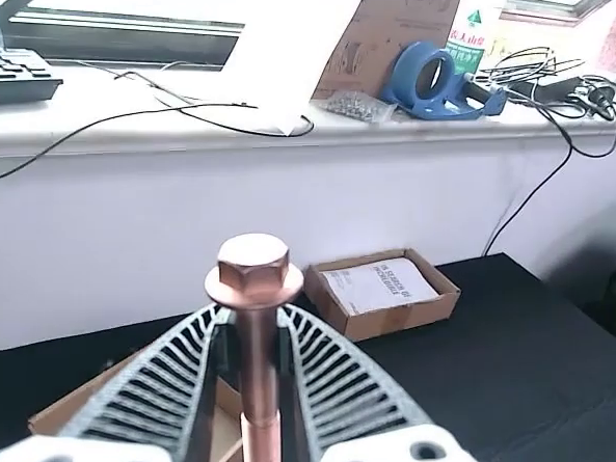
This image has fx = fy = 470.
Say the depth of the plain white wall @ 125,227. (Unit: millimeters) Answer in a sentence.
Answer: The estimated depth of the plain white wall @ 125,227 from the camera is 565 mm.
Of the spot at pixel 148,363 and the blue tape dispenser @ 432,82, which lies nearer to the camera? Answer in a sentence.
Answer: Of the blue tape dispenser @ 432,82 and the spot at pixel 148,363, the one nearer the lens is the spot at pixel 148,363.
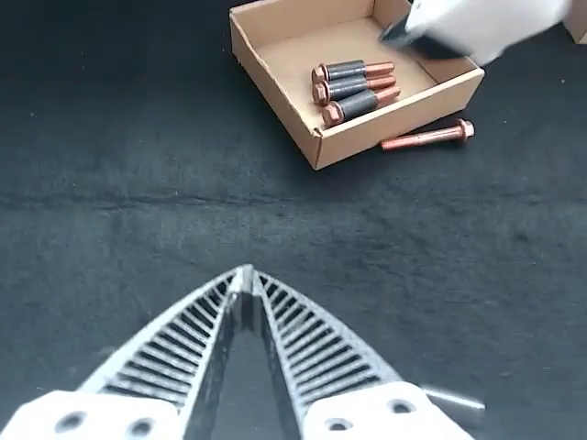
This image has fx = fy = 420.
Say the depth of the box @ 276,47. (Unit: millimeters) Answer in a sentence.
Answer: The estimated depth of the box @ 276,47 from the camera is 348 mm.
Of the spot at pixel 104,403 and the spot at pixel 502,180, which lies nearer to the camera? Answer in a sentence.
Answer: Of the spot at pixel 502,180 and the spot at pixel 104,403, the one nearer the lens is the spot at pixel 104,403.
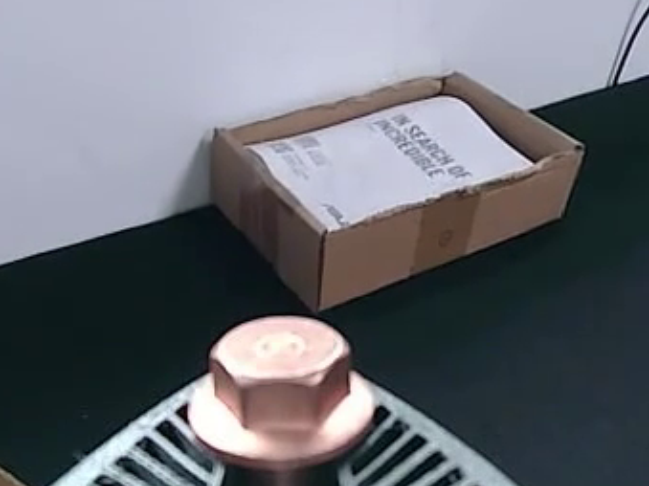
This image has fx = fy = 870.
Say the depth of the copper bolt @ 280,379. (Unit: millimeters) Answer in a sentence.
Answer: The estimated depth of the copper bolt @ 280,379 from the camera is 100 mm.
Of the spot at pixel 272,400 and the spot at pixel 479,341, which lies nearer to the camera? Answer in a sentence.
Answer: Of the spot at pixel 479,341 and the spot at pixel 272,400, the one nearer the lens is the spot at pixel 272,400.
